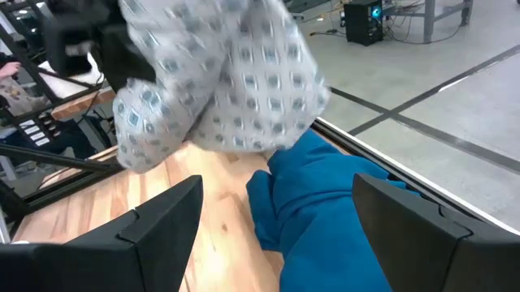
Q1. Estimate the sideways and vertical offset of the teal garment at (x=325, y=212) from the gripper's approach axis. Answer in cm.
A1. 7.1 cm right and 13.7 cm down.

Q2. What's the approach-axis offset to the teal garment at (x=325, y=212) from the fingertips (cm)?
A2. 18.3 cm.

